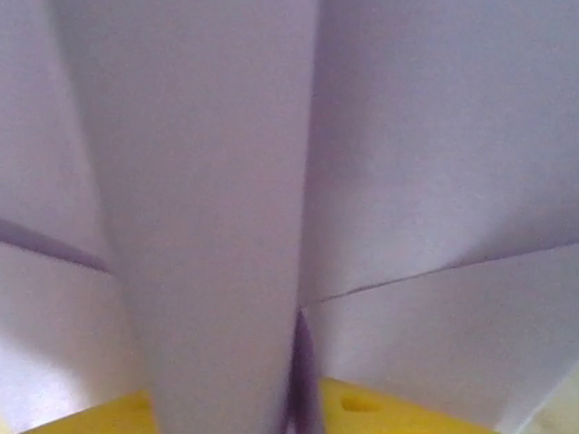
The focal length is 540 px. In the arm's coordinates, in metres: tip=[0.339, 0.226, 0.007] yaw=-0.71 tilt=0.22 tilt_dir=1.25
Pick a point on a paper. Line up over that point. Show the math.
Paper: at (86, 59)
Spot straight below the gripper: (257, 402)
Gap right in the picture ≈ -0.026 m
Gap up in the picture ≈ 0.058 m
Picture right, in the arm's axes = (cos(yaw), sin(yaw)) = (cos(-0.71), sin(-0.71)) = (0.758, -0.652)
Picture up, in the arm's axes = (-sin(yaw), cos(yaw)) = (0.652, 0.758)
Move = gap right × picture right + gap up × picture up = -0.026 × (0.758, -0.652) + 0.058 × (0.652, 0.758) = (0.018, 0.061) m
New position = tip + move = (0.339, 0.226) + (0.018, 0.061) = (0.357, 0.287) m
Length of the move = √(0.018² + 0.061²) = 0.064 m
Lined up to begin with (within 0.02 m)? 0.064 ≥ 0.02, so no
